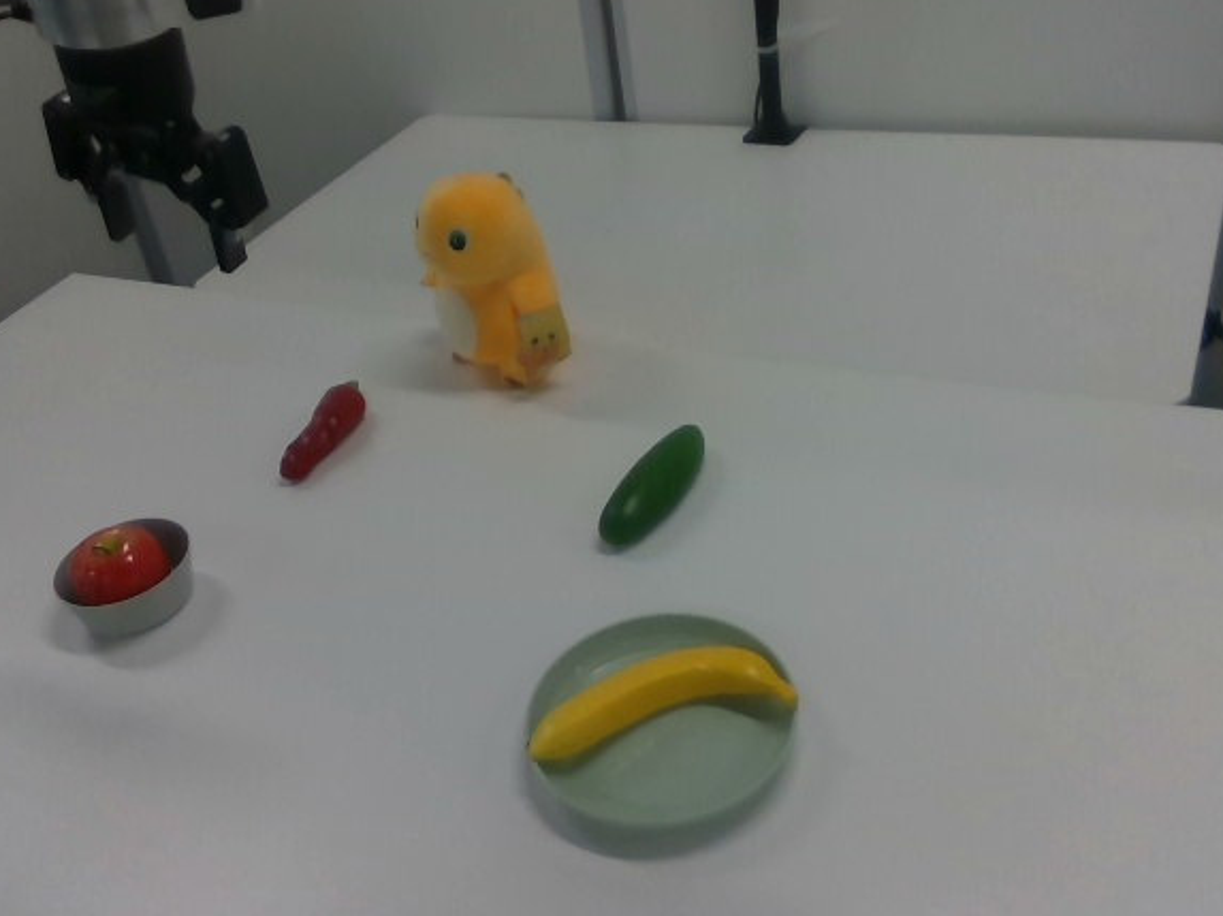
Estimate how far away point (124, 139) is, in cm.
82.7
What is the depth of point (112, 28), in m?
0.741
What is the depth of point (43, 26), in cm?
74.9
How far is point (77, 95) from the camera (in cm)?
78.2
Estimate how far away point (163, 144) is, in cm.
81.4
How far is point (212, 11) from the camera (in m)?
0.766
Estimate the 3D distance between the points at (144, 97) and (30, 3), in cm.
7.8
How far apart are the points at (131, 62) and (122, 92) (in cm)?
2.0
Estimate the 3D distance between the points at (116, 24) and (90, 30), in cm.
1.5
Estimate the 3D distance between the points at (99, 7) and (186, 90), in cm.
8.3
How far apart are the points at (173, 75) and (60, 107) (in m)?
0.104
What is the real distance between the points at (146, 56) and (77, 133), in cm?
11.8
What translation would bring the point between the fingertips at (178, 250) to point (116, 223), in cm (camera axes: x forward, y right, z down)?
0.0, -4.3, -1.9
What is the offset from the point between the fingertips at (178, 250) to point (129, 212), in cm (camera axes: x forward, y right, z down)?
0.9, -3.7, -2.8
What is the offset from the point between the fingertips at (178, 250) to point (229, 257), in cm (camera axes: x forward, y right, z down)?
-3.0, 4.4, 0.8
